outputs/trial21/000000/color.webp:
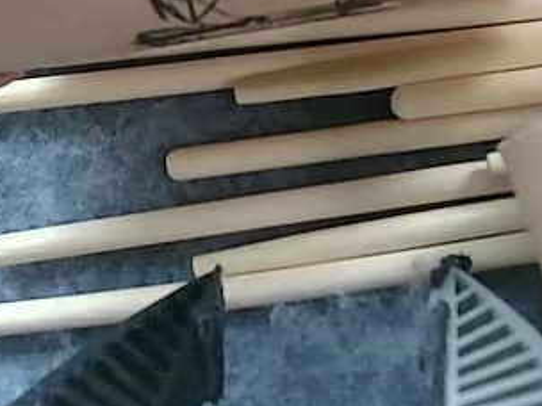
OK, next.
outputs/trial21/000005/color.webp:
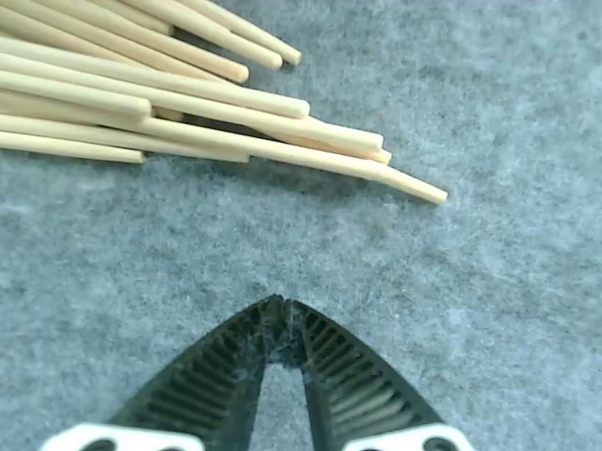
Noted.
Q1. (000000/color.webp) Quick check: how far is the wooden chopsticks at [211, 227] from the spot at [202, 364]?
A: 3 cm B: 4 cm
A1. A

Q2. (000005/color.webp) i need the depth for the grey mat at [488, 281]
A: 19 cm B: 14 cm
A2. B

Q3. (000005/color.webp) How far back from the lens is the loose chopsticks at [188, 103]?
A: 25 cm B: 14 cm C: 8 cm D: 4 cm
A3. B

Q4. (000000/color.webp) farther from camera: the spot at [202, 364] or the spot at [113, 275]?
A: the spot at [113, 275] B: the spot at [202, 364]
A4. A

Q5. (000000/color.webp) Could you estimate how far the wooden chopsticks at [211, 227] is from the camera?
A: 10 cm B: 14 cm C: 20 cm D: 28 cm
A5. B

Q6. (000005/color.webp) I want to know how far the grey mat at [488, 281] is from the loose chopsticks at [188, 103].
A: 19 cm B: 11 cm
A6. B

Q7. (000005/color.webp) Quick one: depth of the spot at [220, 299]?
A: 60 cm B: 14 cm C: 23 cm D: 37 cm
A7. B

